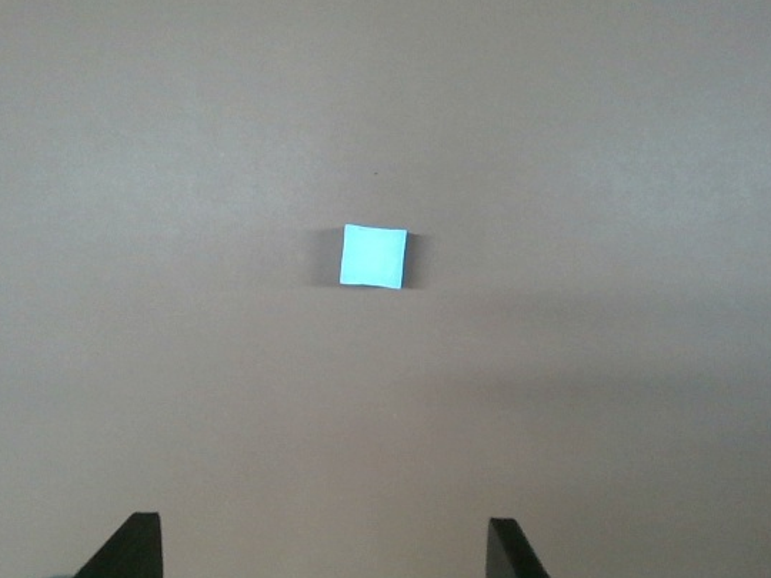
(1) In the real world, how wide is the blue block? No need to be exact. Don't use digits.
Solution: six centimetres
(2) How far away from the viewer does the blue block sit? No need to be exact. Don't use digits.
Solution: fifty-four centimetres
